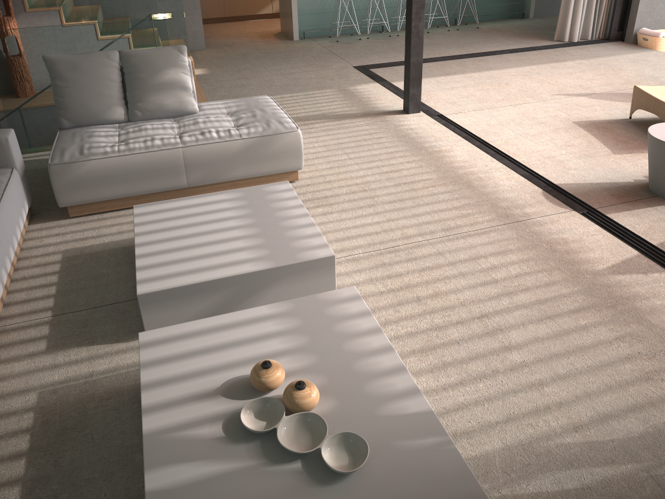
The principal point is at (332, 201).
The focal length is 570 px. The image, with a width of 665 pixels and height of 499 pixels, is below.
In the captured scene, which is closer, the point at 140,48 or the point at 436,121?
the point at 140,48

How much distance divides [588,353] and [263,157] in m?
2.28

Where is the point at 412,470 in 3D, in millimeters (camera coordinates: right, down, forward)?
(232, 776, 1659)

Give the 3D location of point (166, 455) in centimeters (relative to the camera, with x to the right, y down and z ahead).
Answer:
(-50, 76, 173)

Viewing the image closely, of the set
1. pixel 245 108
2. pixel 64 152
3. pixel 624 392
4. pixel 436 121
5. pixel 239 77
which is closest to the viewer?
pixel 624 392

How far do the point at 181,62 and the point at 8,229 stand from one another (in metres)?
1.71

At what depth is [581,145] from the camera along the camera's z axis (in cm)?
455

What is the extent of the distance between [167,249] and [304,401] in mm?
1273

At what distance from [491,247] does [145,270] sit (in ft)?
6.02

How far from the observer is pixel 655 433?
6.72 ft

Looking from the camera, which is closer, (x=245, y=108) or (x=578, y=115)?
(x=245, y=108)

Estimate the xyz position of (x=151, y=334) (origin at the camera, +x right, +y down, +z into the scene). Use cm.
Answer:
(-70, 52, 223)

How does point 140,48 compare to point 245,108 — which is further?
point 140,48

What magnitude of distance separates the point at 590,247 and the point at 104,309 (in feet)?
8.44

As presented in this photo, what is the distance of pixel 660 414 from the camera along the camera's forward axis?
2124 mm

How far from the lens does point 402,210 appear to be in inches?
142

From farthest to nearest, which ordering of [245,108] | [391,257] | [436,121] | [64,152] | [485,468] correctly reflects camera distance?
[436,121] > [245,108] > [64,152] > [391,257] > [485,468]

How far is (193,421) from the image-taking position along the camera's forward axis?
72.5 inches

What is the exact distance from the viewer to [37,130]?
4.62 metres

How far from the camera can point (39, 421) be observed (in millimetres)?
2179

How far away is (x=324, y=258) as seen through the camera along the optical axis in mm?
2693

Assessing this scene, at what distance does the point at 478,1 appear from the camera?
366 inches

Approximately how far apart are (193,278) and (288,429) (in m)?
0.98
